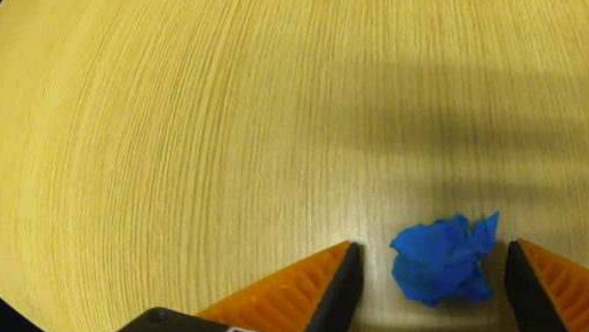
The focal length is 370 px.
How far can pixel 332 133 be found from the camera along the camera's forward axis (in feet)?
0.55

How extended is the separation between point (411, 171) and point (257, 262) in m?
0.08

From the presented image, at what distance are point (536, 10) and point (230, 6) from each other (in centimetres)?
18.7

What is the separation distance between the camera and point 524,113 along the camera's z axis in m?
0.14

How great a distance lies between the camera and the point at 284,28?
0.19 meters

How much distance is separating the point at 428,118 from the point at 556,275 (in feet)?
0.31

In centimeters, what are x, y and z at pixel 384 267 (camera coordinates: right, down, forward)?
(3.4, 4.8, 14.5)

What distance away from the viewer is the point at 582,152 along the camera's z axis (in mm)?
130

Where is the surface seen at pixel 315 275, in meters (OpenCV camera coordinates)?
(0.004, 0.043, 0.124)

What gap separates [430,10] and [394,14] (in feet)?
0.07

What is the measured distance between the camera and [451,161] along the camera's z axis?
0.15m

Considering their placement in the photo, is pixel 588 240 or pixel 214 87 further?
pixel 214 87

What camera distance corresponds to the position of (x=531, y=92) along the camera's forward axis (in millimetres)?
144

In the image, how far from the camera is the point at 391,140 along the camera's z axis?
158 millimetres

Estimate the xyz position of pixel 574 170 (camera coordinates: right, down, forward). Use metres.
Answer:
(0.123, 0.007, 0.129)

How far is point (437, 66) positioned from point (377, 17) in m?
0.05

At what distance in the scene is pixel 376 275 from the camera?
0.14 m

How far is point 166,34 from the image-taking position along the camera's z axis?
0.711ft

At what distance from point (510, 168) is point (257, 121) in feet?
0.40
